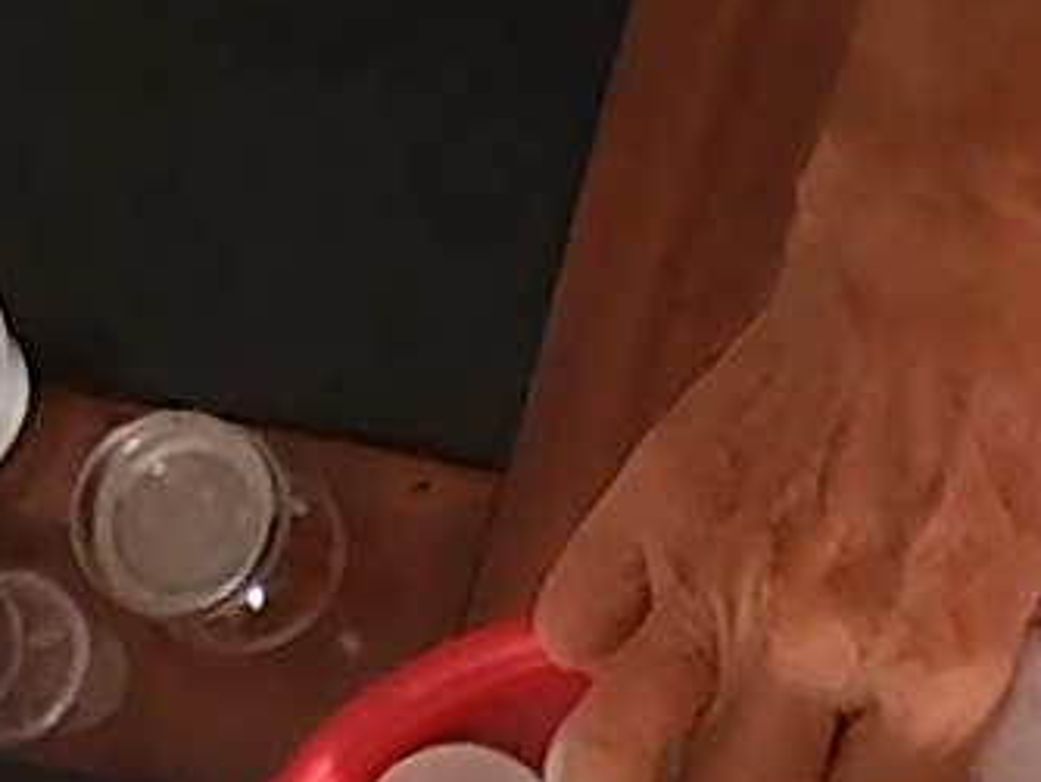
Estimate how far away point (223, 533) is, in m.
0.529
